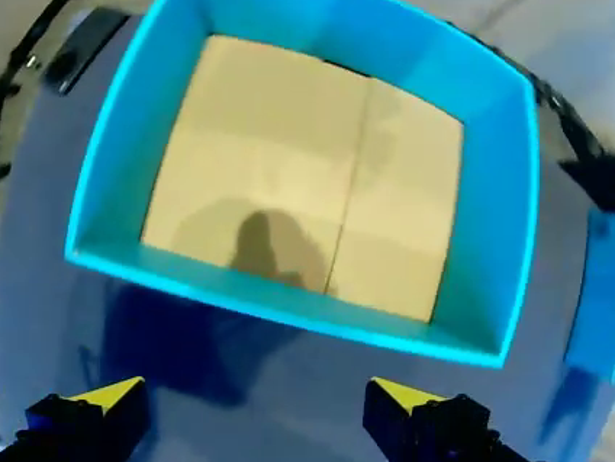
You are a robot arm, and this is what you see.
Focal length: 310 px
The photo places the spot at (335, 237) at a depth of 340 mm.
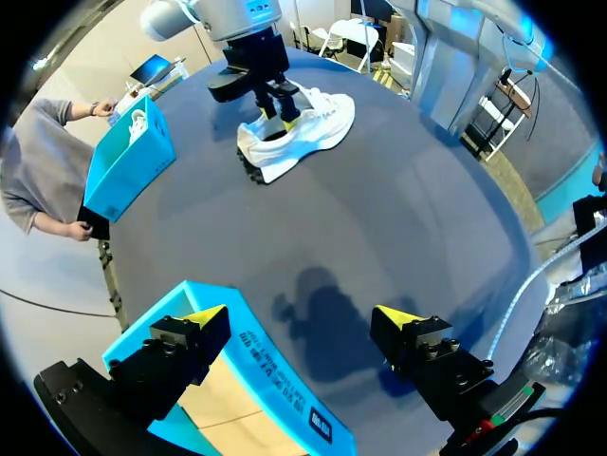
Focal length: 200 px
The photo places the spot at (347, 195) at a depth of 362 mm.
